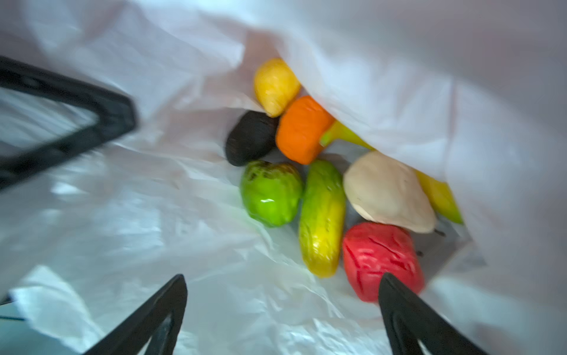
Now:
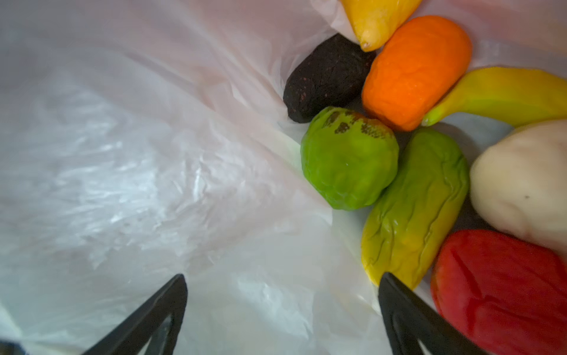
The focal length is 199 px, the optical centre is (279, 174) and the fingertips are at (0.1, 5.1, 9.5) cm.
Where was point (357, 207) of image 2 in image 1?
[282, 223]
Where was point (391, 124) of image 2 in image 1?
[293, 161]
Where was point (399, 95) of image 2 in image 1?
[294, 144]
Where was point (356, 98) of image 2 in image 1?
[273, 146]
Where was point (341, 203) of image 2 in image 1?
[269, 224]
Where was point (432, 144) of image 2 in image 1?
[317, 168]
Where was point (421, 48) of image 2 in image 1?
[302, 115]
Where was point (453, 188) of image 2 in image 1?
[333, 191]
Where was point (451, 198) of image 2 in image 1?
[334, 198]
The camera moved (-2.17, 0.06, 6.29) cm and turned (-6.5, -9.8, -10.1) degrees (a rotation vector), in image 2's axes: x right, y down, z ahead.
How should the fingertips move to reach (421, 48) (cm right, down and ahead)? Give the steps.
Match in image 1: (302, 115)
Lens distortion: small
With the camera's turn undone = (302, 115) rotated by (6.5, 9.8, 10.1) degrees = (352, 95)
Disparity in x = 352 - 421 = -69 px
Pixels from centre = 352 - 279 = 73 px
Depth = (focal length * move right - pixels from centre * move ahead) / disparity = (199 * (-2.17) - 73 * 6.29) / (-69) = (-431.83 - 459.17) / (-69) = -891 / (-69) = 12.9 cm
Right of the camera ≈ 9.2 cm
Down from the camera ≈ -7.6 cm
Offset = (right, down, depth) - fingertips = (9.2, -7.6, 12.9) - (0.1, 5.1, 9.5) = (9.1, -12.7, 3.4) cm
Between the fingers? no
